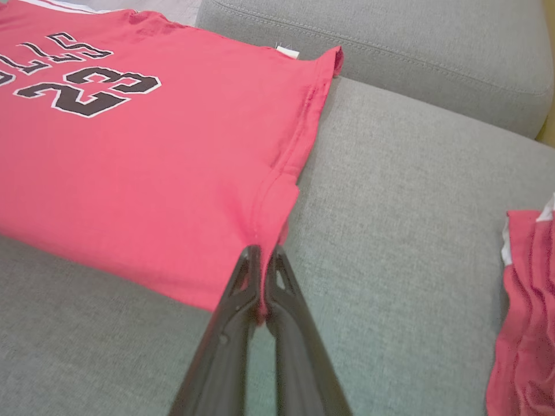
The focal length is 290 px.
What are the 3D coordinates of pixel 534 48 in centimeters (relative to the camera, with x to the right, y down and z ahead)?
(37.0, -22.9, 43.0)

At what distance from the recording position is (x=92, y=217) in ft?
0.506

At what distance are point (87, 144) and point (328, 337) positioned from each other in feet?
0.644

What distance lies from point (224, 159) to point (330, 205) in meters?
0.082

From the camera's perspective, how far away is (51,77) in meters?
0.223

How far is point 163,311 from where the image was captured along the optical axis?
0.514ft

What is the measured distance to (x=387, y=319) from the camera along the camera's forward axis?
0.171 m

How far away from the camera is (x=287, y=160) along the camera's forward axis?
20.3 cm

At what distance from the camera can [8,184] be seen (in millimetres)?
158

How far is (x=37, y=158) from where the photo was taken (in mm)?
171

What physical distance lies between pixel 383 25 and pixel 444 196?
0.299m

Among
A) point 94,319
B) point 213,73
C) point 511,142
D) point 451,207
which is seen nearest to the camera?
point 94,319

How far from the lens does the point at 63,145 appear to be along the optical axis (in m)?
0.180

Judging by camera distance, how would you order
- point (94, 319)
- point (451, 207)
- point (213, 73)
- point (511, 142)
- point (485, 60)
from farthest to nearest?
point (485, 60), point (511, 142), point (213, 73), point (451, 207), point (94, 319)

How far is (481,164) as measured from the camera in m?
0.260

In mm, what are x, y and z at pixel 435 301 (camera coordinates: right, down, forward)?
(100, 60, 181)

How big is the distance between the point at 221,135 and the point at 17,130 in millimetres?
138

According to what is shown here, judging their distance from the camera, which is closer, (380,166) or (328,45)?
(380,166)

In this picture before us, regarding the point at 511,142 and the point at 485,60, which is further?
the point at 485,60

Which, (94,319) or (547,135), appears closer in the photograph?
(94,319)

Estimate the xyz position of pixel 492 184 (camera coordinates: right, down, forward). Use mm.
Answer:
(179, -20, 248)

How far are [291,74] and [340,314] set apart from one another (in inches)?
8.38

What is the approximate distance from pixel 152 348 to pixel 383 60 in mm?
437
